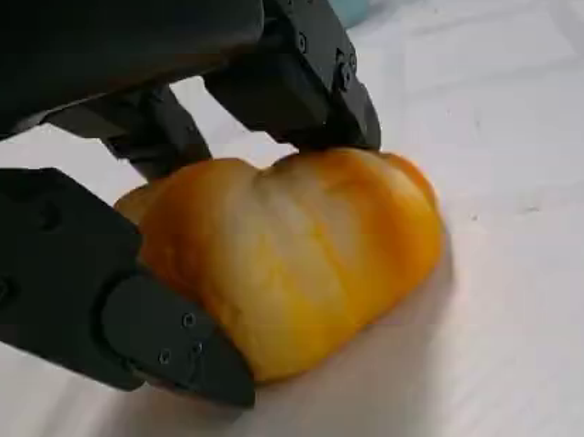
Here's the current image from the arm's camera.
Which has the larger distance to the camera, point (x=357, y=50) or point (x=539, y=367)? point (x=357, y=50)
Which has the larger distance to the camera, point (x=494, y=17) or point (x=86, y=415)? point (x=494, y=17)
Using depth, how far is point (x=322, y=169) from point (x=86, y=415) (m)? 0.097 metres
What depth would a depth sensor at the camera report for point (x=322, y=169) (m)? 0.138 metres
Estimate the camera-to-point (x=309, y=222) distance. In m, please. 0.136 metres
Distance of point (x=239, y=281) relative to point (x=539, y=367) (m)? 0.072 metres
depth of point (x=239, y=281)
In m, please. 0.125 metres
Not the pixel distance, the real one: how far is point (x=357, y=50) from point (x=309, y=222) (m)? 0.230 metres
